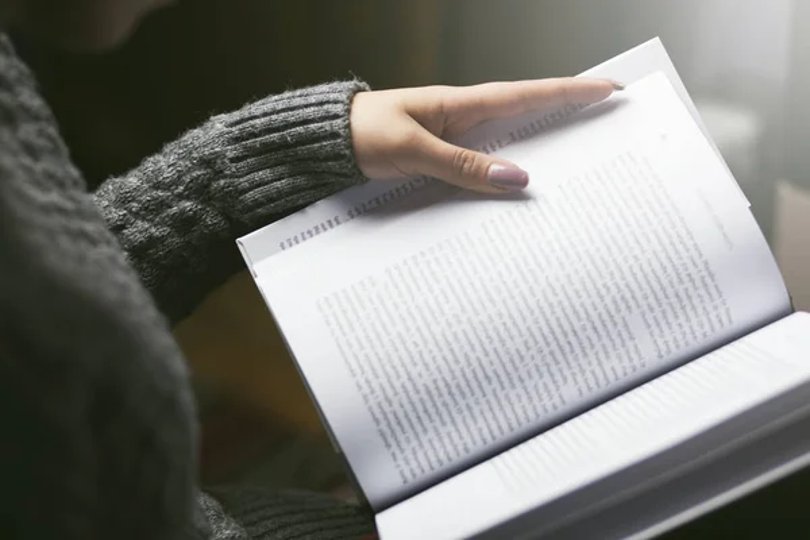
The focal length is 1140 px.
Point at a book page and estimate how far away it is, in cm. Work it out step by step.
Pixel: (524, 294)
Edges: (313, 392), (739, 197)
Span in the image = sqrt((739 - 313)**2 + (392 - 197)**2) = 469 px
Actual span ~ 21.5 cm
Distance = focal length * actual span / span in the image = 1140 * 21.5 / 469 = 52.3 cm
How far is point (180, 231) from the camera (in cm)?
57.5
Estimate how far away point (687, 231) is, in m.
0.523
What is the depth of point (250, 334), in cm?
67.3
